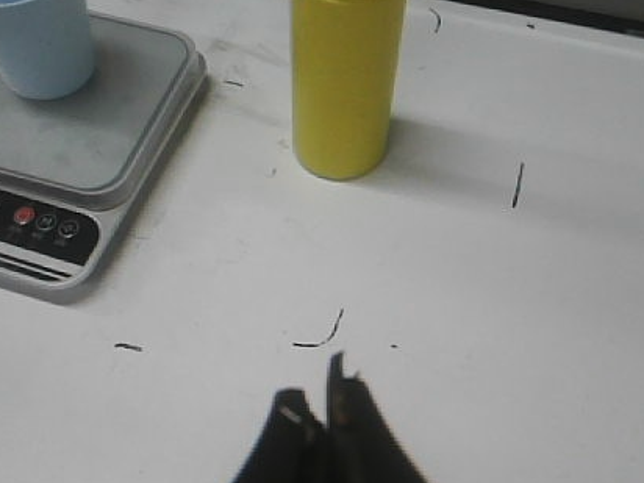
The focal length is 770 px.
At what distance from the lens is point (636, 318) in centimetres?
44.6

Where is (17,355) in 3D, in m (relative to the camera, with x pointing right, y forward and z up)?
(-0.166, 0.421, -0.062)

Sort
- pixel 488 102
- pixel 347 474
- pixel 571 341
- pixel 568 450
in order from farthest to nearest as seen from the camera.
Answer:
pixel 488 102, pixel 571 341, pixel 568 450, pixel 347 474

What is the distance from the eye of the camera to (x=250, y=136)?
0.516 metres

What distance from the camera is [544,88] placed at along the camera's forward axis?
54.9cm

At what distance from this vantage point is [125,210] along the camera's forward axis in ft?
1.503

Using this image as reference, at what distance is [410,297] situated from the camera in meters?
0.450

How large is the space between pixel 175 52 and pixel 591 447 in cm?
34.6

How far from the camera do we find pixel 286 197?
48.8cm

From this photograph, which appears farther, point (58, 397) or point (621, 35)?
point (621, 35)

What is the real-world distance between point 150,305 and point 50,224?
0.076 m

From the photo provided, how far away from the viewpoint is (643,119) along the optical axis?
535 mm

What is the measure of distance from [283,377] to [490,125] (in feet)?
0.762

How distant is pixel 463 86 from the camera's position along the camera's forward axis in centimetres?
54.9

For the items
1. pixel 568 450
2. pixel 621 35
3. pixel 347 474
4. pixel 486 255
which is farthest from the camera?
pixel 621 35

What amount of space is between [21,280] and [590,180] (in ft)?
1.164

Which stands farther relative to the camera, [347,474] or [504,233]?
[504,233]

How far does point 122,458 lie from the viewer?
0.392m

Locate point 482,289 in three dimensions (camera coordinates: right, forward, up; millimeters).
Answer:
(94, 455, -28)

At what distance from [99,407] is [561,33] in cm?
42.2

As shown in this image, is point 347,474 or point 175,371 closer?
point 347,474

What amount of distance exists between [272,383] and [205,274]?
0.263 feet

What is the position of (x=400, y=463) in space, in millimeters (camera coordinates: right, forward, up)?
(9, 89, -26)
